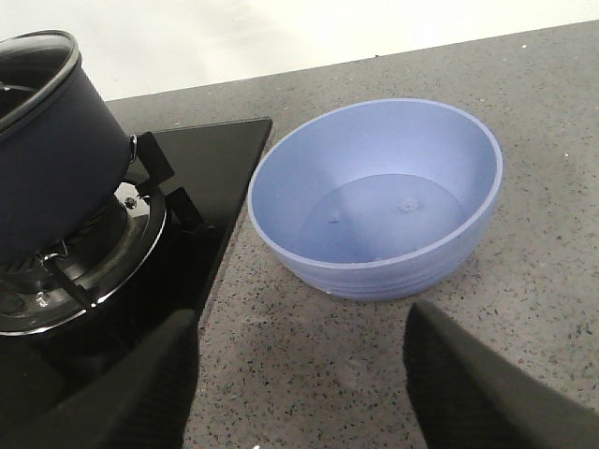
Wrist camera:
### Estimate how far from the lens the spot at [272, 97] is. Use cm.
It's roughly 51 cm from the lens.

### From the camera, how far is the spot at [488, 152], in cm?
Maybe 26 cm.

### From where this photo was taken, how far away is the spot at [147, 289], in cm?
It's about 34 cm away.

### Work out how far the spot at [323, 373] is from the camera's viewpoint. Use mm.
It's 265 mm away.

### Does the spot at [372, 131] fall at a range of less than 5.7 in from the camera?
No.

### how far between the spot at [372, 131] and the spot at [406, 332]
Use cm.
Straight line: 23 cm.

